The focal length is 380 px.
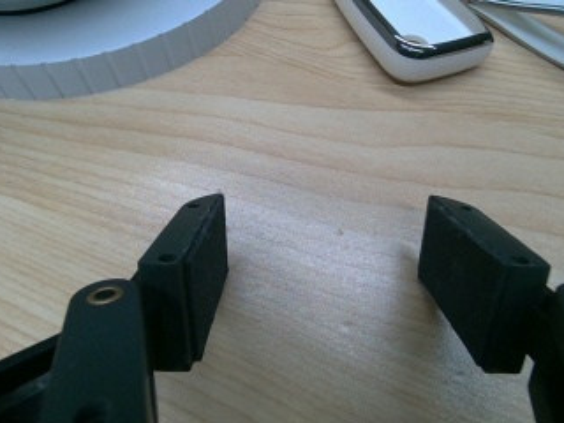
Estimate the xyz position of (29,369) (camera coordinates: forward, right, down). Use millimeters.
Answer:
(62, -40, 25)

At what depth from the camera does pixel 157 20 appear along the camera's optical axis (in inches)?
5.59

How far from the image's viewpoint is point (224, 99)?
0.461 ft

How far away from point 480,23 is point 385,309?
0.357 ft

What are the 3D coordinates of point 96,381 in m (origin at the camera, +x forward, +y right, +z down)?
(0.047, -0.023, 0.021)

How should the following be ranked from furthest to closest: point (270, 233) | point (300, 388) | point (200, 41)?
point (200, 41)
point (270, 233)
point (300, 388)

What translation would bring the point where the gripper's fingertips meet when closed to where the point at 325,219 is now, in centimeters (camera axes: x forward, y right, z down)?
(0.3, 0.1, -0.4)

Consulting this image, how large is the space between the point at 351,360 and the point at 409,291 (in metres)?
0.025

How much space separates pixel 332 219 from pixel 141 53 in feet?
0.297

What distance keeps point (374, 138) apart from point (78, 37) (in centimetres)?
11.1

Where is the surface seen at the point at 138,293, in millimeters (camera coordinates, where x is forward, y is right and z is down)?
(62, -23, 13)

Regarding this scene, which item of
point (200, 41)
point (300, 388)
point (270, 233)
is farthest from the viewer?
point (200, 41)

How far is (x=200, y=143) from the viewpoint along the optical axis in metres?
0.131

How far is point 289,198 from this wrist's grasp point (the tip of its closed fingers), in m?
0.016

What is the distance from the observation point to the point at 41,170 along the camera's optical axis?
12.7cm

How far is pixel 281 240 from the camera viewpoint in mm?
112

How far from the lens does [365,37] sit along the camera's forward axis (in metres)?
0.144

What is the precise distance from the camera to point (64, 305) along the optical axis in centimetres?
10.5

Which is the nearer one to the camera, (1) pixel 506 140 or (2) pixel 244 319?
(2) pixel 244 319

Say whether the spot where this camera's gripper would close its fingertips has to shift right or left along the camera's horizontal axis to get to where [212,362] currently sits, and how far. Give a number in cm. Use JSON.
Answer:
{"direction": "left", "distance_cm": 3.0}

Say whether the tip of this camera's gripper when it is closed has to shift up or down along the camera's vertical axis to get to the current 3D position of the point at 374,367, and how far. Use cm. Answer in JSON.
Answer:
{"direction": "down", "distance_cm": 3.2}

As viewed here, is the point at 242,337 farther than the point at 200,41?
No

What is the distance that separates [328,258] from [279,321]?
23 mm

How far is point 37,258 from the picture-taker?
0.367 ft

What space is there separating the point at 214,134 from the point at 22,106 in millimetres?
73

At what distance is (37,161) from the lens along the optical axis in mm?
129

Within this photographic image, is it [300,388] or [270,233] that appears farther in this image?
[270,233]
